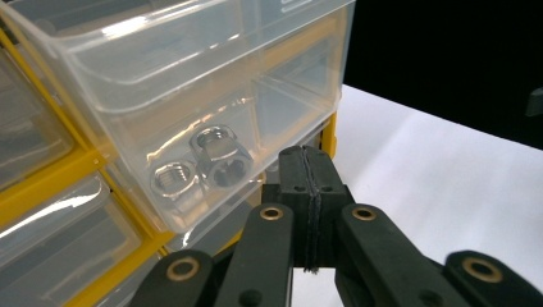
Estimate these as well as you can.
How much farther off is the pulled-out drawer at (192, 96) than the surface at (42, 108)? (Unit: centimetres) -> 5.4 cm
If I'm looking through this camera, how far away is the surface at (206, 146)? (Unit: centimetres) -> 21.5 cm
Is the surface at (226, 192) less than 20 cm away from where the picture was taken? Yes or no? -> no
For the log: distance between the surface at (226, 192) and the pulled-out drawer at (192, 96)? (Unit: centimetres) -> 9.7 cm
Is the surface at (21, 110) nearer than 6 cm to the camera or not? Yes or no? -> no
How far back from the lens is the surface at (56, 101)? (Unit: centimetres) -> 13.1 cm
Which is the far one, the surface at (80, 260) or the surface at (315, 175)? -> the surface at (80, 260)
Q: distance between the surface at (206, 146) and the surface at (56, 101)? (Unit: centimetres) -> 10.1 cm
